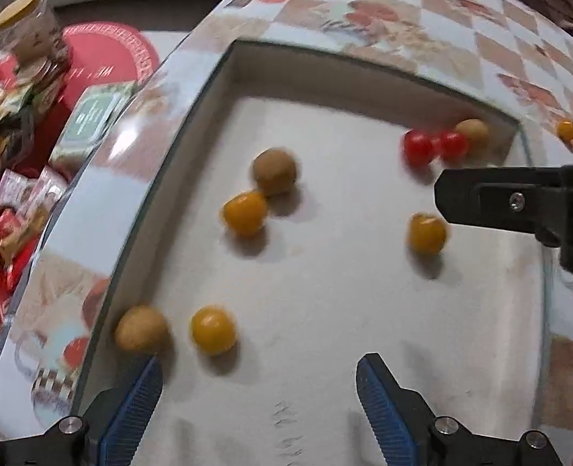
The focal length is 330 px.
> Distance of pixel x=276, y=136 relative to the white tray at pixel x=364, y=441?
176 mm.
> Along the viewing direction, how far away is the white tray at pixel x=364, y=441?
131 mm.
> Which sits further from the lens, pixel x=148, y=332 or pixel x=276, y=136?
Pixel x=276, y=136.
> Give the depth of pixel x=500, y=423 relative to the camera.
131 mm.
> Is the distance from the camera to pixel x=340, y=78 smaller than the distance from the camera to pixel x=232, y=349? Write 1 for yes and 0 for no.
0
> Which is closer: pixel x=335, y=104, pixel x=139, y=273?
Pixel x=139, y=273.
